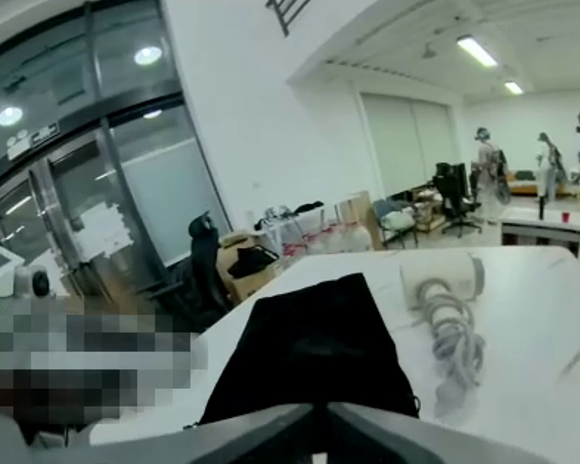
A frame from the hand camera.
Checking pixel (427, 130) against pixel (275, 178), the farther from the camera turns out to be pixel (427, 130).
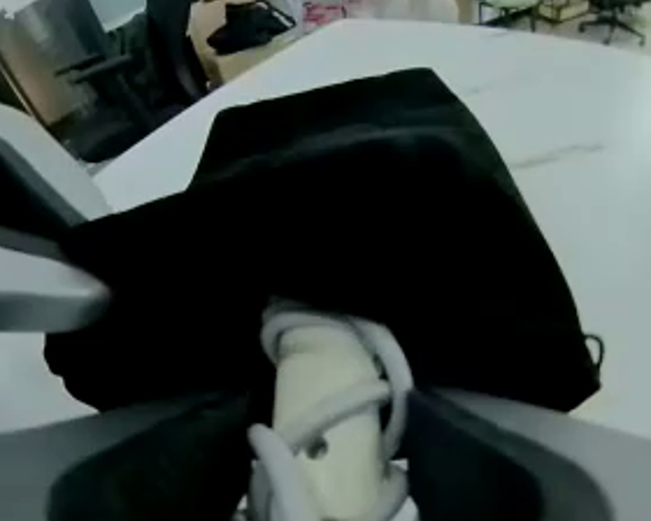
Checking pixel (173, 177) against pixel (75, 50), the farther from the camera turns out to be pixel (75, 50).
